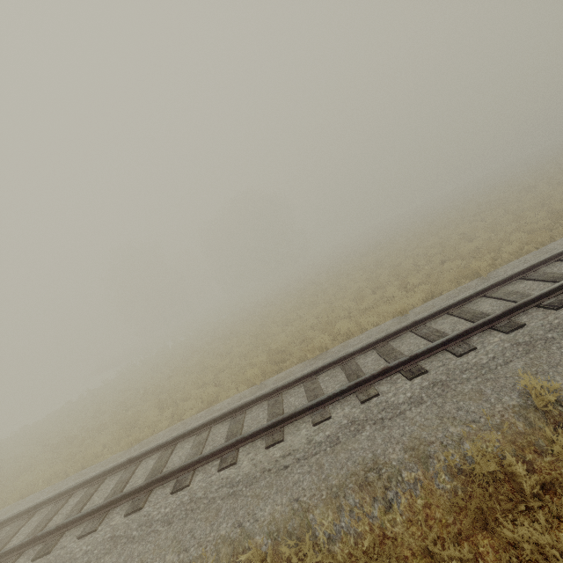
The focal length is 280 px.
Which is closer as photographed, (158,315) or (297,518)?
(297,518)

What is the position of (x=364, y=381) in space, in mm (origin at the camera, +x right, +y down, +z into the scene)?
(1817, 2182, 6152)

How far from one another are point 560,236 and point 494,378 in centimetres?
866

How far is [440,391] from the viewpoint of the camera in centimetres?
520

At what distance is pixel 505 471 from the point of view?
12.4 feet

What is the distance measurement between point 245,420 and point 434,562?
479cm

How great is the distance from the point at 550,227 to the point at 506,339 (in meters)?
9.38

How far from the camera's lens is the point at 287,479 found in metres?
4.93

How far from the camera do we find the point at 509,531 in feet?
10.3

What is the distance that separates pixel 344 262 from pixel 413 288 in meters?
18.0

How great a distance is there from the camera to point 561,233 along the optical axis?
1008 centimetres

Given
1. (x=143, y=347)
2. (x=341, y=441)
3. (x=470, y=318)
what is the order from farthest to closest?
(x=143, y=347)
(x=470, y=318)
(x=341, y=441)

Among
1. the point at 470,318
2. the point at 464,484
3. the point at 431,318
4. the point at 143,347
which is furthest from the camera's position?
the point at 143,347

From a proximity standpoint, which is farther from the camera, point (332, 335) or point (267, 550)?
point (332, 335)

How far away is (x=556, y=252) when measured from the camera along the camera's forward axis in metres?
7.53

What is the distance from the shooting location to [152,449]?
7.75m

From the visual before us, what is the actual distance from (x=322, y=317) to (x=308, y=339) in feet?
9.63

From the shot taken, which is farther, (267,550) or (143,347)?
(143,347)
